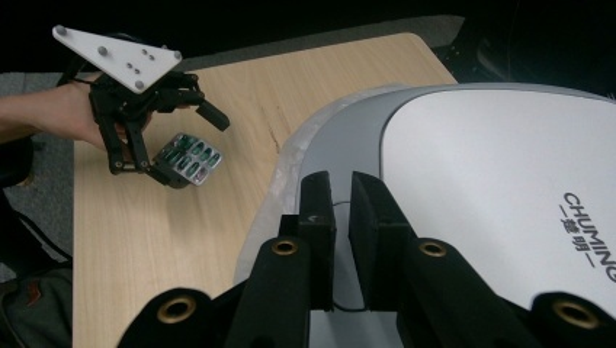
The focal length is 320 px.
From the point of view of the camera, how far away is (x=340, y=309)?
0.326 feet

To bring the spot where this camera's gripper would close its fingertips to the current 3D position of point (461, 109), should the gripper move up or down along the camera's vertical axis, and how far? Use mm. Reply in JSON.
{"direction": "up", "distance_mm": 39}

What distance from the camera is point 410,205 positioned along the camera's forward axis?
13.0 cm

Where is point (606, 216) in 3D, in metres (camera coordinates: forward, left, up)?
(0.129, -0.123, -0.018)

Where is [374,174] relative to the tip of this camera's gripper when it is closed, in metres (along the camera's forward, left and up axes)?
(0.026, -0.020, 0.006)

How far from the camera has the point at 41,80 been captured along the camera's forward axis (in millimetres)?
1225

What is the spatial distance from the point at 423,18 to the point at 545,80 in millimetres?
681

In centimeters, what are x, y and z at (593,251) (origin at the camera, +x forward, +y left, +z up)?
(12.1, -11.1, -3.0)

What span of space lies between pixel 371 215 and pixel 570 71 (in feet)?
5.68

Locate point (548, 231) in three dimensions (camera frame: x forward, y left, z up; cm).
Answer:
(12.5, -9.6, -2.3)

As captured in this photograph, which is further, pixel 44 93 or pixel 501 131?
pixel 44 93

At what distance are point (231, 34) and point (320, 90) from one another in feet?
2.83

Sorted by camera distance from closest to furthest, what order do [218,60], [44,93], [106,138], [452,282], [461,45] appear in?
[452,282]
[106,138]
[44,93]
[218,60]
[461,45]

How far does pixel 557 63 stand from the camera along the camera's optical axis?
134.9cm

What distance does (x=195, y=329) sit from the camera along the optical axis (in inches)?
2.02

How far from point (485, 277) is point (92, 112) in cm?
37.2

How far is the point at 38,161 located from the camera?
1.12 metres

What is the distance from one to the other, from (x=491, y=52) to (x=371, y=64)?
50.90 inches

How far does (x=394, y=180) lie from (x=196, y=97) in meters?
0.30

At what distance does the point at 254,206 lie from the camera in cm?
39.9

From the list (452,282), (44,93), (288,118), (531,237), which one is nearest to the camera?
(452,282)

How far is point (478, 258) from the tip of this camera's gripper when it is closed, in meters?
0.06

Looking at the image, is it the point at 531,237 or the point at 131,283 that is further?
the point at 131,283

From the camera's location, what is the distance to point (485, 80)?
160.0 centimetres

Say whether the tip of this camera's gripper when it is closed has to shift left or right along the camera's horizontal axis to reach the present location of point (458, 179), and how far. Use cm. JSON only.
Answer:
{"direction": "right", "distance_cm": 5.7}

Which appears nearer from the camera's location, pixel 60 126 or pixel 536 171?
pixel 536 171

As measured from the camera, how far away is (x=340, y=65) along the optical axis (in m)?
0.55
